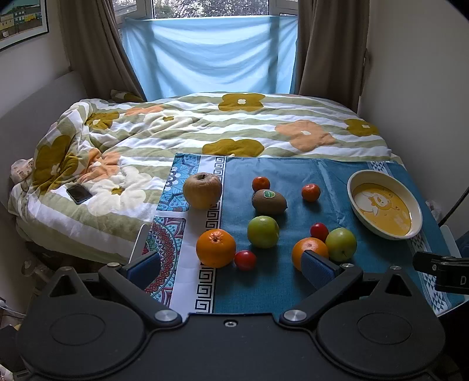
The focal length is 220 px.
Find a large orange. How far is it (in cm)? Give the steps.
Location: (215, 248)
Opposite edges: (195, 248), (235, 248)
Span in the image = 235 - 195 = 40 px
Physical span ≈ 6.0 cm
Depth = focal length · physical span / span in the image = 220 · 6.0 / 40 = 33.0 cm
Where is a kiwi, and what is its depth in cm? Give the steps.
Location: (267, 201)
Opposite edges: (251, 202), (286, 202)
Span in the image = 286 - 251 = 35 px
Physical span ≈ 6.4 cm
Depth = focal length · physical span / span in the image = 220 · 6.4 / 35 = 40.2 cm
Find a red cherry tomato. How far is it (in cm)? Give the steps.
Location: (245, 258)
Opposite edges: (234, 260), (256, 260)
Span in the image = 256 - 234 = 22 px
Physical span ≈ 3.4 cm
Depth = focal length · physical span / span in the image = 220 · 3.4 / 22 = 34.0 cm
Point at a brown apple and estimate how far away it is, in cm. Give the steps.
Location: (202, 187)
Opposite edges: (182, 190), (221, 190)
Span in the image = 221 - 182 = 39 px
Physical span ≈ 7.1 cm
Depth = focal length · physical span / span in the image = 220 · 7.1 / 39 = 40.1 cm
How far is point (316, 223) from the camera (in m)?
0.366
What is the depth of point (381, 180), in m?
0.445
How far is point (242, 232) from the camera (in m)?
0.383
